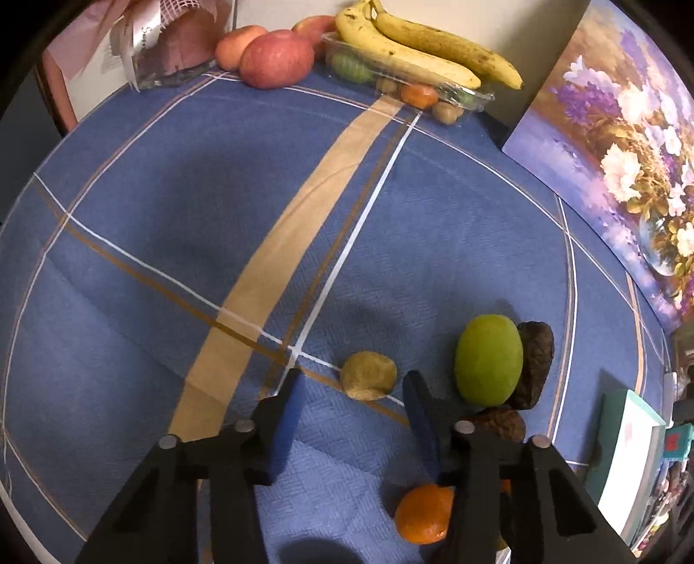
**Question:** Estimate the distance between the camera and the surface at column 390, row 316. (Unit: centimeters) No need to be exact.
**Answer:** 15cm.

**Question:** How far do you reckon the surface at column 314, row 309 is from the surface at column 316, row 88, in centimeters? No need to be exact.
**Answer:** 24cm.

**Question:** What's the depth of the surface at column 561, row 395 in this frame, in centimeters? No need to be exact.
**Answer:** 15cm.

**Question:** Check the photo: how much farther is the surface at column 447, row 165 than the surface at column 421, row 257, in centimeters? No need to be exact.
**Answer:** 4cm.

